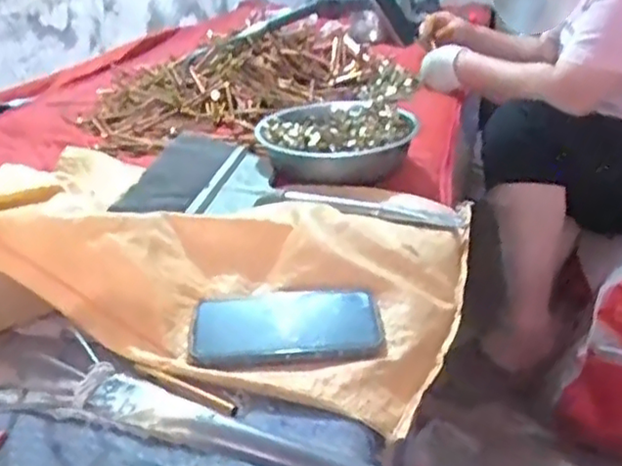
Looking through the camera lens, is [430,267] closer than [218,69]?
Yes

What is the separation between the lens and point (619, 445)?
1062 millimetres

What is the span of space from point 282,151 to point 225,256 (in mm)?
213

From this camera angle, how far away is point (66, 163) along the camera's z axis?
2.795ft

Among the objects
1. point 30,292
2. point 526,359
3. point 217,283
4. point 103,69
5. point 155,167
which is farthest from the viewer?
point 103,69

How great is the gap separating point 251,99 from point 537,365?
2.145 ft

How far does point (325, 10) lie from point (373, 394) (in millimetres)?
1750

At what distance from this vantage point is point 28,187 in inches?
25.21

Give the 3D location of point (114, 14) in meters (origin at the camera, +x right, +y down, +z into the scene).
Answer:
(-0.451, -0.502, 1.517)

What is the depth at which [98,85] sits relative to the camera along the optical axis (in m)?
1.393

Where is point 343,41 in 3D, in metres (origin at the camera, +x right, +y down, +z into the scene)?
(0.060, -0.351, 1.211)

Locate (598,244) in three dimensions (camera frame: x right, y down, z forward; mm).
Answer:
(502, 20, 1155)

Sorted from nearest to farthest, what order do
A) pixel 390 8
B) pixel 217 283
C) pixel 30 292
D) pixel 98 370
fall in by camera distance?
pixel 98 370 < pixel 30 292 < pixel 217 283 < pixel 390 8

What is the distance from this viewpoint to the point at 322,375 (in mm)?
522

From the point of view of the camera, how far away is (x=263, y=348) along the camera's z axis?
550 mm

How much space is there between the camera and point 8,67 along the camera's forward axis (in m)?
1.256

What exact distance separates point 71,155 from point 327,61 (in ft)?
1.735

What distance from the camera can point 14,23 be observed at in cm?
126.2

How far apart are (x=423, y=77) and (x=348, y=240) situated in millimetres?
676

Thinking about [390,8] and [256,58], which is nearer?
[256,58]

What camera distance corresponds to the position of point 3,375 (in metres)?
0.547

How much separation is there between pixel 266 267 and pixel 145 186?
8.06 inches

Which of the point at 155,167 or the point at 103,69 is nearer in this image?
the point at 155,167
